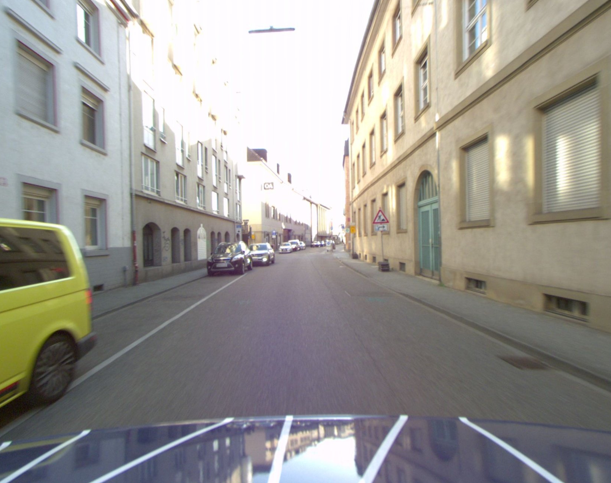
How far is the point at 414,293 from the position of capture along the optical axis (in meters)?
10.6

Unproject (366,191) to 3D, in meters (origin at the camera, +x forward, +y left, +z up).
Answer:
(23.22, -4.09, 3.39)

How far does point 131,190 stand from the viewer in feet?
39.6

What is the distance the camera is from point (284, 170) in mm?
64604

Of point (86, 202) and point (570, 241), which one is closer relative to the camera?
point (570, 241)

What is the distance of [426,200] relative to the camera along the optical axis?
12.8 m

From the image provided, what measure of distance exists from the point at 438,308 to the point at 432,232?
4.76m

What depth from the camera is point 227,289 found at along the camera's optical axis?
12.4 meters

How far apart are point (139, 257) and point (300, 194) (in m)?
63.3

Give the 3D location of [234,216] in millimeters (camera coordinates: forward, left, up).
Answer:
(29738, 6325, 2235)

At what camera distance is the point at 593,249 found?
5490mm

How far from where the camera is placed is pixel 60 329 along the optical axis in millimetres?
3503

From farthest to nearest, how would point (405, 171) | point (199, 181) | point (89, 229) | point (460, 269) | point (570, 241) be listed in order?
point (199, 181) > point (405, 171) > point (89, 229) > point (460, 269) > point (570, 241)

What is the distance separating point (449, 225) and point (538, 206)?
3.56m

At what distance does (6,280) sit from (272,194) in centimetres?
5027

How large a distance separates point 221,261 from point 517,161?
12.7 metres

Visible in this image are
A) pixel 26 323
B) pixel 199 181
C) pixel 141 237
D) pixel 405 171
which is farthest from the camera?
pixel 199 181

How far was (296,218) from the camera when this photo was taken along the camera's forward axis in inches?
2834

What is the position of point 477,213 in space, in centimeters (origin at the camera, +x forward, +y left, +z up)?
(908, -446, 73)

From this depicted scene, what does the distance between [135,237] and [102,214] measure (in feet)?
7.19

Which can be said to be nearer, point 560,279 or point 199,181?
point 560,279

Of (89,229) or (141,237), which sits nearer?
(89,229)

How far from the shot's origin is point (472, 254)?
8987 millimetres
